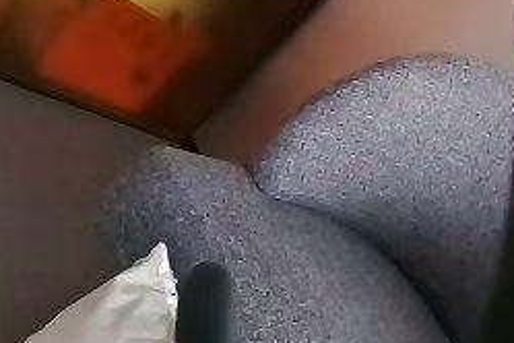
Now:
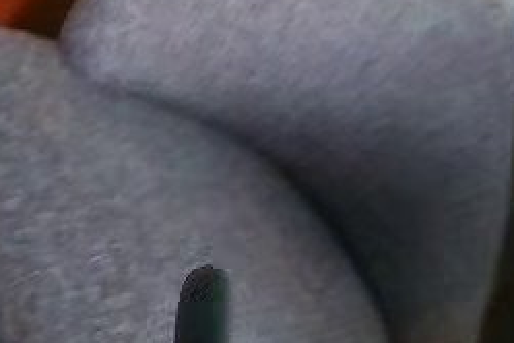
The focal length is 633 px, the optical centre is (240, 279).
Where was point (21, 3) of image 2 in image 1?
[152, 94]
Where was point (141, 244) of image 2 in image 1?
[329, 339]
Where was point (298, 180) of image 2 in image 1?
[408, 270]
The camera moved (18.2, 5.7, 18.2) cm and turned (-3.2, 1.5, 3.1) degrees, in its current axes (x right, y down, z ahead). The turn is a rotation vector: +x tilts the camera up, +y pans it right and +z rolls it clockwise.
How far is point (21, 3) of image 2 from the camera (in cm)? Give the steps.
Match in image 1: (152, 94)
Lens distortion: small
Without the rotation = (152, 94) rotated by (3.2, -1.5, -3.1) degrees = (122, 60)
Disparity in x = 122 - 21 = 101 px
Pixels from centre = 122 - 240 = -118 px
Depth = (focal length · move right - pixels from centre · move ahead) / disparity = (633 · 18.2 - (-118) · 18.2) / 101 = (11520.6 - (-2147.6)) / 101 = 13668.2 / 101 = 135.3 cm
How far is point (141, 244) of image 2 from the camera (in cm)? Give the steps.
Match in image 1: (329, 339)
Lens distortion: small
Without the rotation = (329, 339) rotated by (3.2, -1.5, -3.1) degrees = (314, 299)
Disparity in x = 314 - 141 = 173 px
Pixels from centre = 314 - 240 = 74 px
Depth = (focal length · move right - pixels from centre · move ahead) / disparity = (633 · 18.2 - 74 · 18.2) / 173 = (11520.6 - 1346.8) / 173 = 10173.8 / 173 = 58.8 cm
